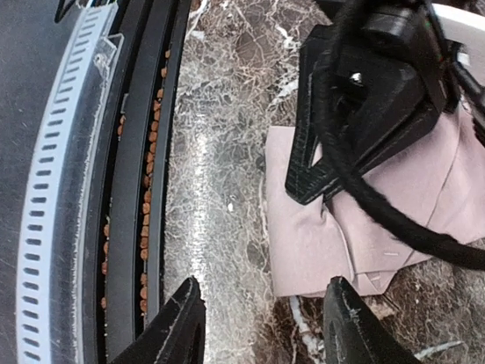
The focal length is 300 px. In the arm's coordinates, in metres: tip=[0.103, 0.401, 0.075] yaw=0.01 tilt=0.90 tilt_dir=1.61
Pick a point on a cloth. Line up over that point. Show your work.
Cloth: at (443, 181)
Where the gripper would land: (269, 299)
Error right in the image ≈ 0.113 m
Error up in the image ≈ 0.063 m
Image right, in the arm's axes = (cos(yaw), sin(yaw)) = (cos(0.01), sin(0.01)) = (1.000, 0.010)
Image up, in the arm's axes = (-sin(yaw), cos(yaw)) = (-0.010, 1.000)
Move = error right · image right + error up · image up = 0.113 · (1.000, 0.010) + 0.063 · (-0.010, 1.000) = (0.112, 0.064) m
Goal = tip + move = (0.103, 0.401) + (0.112, 0.064) = (0.215, 0.465) m
Length of the move = √(0.112² + 0.064²) = 0.129 m
Lined up already (within 0.02 m)? 0.129 ≥ 0.02, so no
